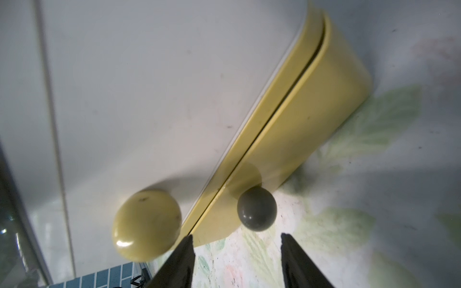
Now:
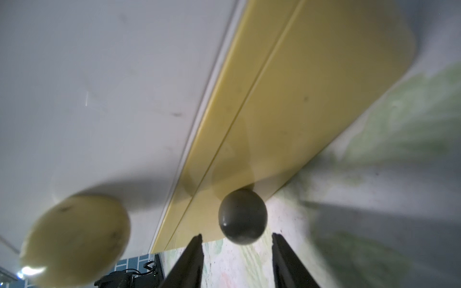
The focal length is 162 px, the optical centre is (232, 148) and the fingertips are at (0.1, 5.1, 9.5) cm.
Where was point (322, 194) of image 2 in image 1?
[313, 181]
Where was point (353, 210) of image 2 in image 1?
[336, 189]
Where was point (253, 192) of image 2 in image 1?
[262, 188]
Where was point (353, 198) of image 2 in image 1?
[335, 181]
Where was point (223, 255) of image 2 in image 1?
[227, 249]
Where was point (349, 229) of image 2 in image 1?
[334, 204]
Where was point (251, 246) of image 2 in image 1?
[255, 234]
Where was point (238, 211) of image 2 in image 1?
[255, 203]
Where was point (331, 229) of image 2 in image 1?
[321, 206]
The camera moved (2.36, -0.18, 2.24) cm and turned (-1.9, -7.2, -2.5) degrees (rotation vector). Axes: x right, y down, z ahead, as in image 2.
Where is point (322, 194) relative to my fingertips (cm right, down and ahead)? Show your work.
In image 1: (313, 181)
Lens distortion: small
With the camera's turn undone = (313, 181) rotated by (1.9, 7.2, 2.5) degrees = (338, 182)
Parallax in x = 338 - 322 = 16 px
Pixels from centre = 338 - 232 = 106 px
Depth = (focal length * move right - pixels from centre * move ahead) / parallax = (162 * 2.36 - 106 * 2.24) / 16 = (382.32 - 237.44) / 16 = 144.88 / 16 = 9.1 cm
Right of the camera ~ 5.0 cm
Down from the camera ~ 2.4 cm
From the fingertips = (right, down, depth) - fingertips = (5.0, 2.4, 9.1) - (0.1, 5.1, 9.5) = (4.9, -2.7, -0.4) cm
If I closed now, would that point be between the fingertips? no
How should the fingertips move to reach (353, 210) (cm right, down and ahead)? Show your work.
In image 1: (336, 189)
Lens distortion: small, but non-square pixels can throw off triangulation
Depth by eye ~ 7.8 cm
Right of the camera ~ 5.8 cm
Down from the camera ~ 2.7 cm
From the fingertips = (right, down, depth) - fingertips = (5.8, 2.7, 7.8) - (0.1, 5.1, 9.5) = (5.7, -2.4, -1.7) cm
If I closed now, would that point be between the fingertips? no
